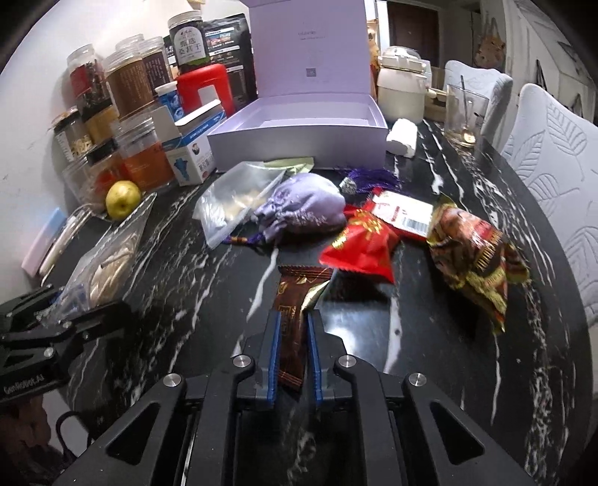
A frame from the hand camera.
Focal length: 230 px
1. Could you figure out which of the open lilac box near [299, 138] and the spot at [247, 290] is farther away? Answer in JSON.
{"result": "open lilac box near [299, 138]"}
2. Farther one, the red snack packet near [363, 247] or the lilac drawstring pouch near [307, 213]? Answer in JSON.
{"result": "lilac drawstring pouch"}
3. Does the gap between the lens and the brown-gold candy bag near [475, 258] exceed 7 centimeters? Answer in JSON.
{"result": true}
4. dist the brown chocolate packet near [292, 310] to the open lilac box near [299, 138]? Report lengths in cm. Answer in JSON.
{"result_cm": 20.4}
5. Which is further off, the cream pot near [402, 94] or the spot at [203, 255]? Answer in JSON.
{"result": "cream pot near [402, 94]"}
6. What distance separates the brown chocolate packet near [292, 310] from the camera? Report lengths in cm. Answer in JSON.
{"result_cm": 11.7}
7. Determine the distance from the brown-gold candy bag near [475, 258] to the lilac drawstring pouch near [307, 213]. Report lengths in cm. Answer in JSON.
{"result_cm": 12.5}
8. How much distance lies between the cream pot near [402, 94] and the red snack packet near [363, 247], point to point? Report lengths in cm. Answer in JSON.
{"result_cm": 36.1}
